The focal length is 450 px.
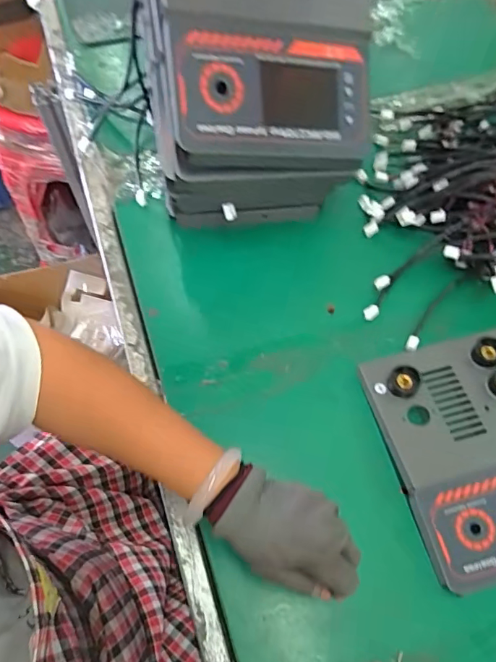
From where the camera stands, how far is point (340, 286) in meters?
0.515

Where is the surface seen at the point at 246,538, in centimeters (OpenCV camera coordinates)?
(-0.1, 14.8, 28.1)

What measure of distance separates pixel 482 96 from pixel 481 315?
331mm

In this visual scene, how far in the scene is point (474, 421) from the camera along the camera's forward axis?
0.404m

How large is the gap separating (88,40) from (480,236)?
582 millimetres

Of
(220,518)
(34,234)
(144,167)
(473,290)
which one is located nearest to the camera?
(220,518)

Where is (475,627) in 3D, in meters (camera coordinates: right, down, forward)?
(0.195, 0.254, 0.320)

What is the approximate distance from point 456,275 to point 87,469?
471 mm

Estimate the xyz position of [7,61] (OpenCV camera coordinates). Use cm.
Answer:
(-52.1, -53.5, 117.2)

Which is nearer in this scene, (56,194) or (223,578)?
(223,578)

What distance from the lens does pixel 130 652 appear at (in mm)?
333

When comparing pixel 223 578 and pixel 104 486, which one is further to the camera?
pixel 104 486

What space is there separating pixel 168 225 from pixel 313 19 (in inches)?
9.17

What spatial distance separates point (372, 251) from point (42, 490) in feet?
1.495

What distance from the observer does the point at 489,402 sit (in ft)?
1.360

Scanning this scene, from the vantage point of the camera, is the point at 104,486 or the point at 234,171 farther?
the point at 104,486

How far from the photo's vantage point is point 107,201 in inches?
22.96

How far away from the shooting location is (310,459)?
41.6cm

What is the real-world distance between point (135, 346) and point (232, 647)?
1.005ft

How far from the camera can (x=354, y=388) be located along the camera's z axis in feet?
1.458

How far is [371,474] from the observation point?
398mm

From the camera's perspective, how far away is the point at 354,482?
1.306ft

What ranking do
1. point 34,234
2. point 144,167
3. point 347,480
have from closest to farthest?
point 347,480 → point 144,167 → point 34,234
